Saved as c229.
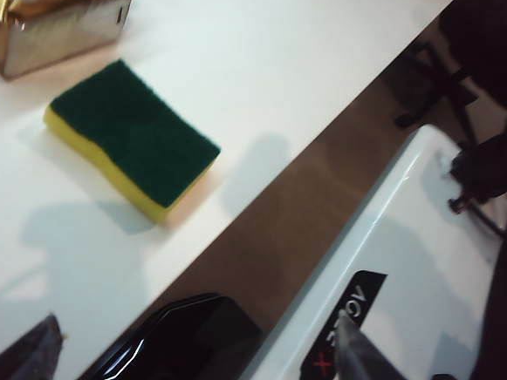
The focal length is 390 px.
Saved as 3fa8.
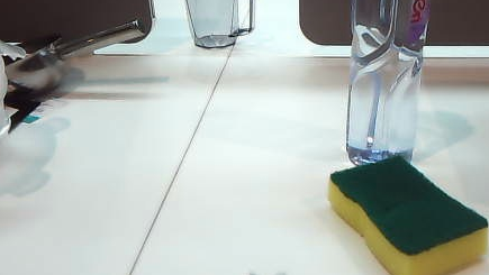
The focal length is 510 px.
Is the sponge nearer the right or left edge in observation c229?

left

